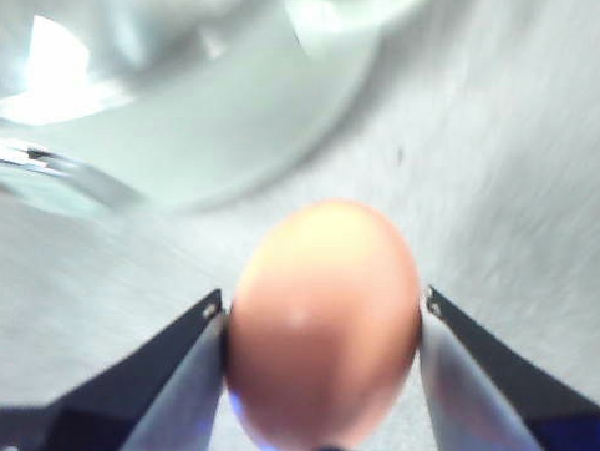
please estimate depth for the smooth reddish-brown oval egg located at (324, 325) 10.8 centimetres
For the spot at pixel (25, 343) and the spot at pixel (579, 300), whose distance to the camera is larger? the spot at pixel (25, 343)
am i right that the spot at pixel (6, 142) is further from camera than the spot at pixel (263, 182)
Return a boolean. false
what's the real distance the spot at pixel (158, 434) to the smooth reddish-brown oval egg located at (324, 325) 3.4 centimetres
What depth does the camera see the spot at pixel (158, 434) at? 9.3 centimetres
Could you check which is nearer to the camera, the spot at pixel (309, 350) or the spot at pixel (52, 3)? the spot at pixel (309, 350)
